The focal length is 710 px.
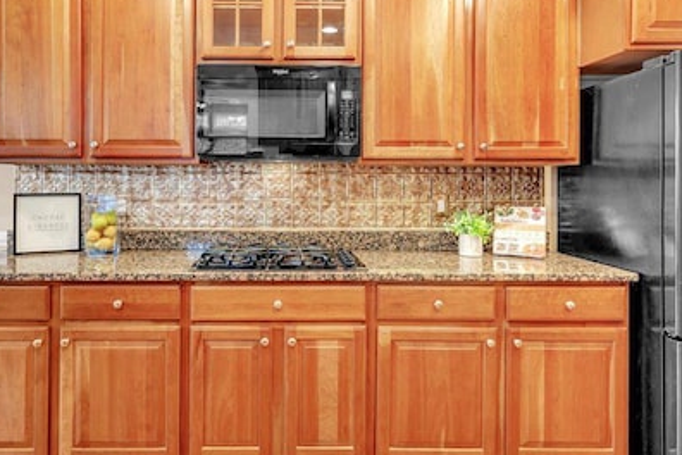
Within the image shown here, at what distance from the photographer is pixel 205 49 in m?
2.91

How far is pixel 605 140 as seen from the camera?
2.84m

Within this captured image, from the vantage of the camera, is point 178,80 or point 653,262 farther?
point 178,80

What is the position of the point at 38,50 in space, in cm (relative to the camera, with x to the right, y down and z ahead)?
(-126, -74, 297)

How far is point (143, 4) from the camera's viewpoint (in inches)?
117

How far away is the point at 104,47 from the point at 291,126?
2.79 ft

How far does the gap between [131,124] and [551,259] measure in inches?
74.1

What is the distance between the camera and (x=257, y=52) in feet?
9.59

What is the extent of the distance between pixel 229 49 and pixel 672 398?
214cm

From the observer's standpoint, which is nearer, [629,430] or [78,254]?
[629,430]

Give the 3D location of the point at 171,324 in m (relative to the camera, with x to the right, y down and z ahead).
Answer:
(-0.63, 0.36, 2.67)

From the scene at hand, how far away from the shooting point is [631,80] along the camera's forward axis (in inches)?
103

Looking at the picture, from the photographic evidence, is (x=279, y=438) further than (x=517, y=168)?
No

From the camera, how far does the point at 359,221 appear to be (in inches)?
132

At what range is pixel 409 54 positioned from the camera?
2961 millimetres

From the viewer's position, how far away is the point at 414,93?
2.97 metres

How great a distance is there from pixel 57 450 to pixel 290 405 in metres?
0.88

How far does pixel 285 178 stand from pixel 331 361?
40.9 inches

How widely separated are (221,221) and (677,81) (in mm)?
2036

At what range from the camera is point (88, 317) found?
267cm

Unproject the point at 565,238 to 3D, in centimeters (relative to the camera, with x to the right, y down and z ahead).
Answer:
(106, 5, 329)
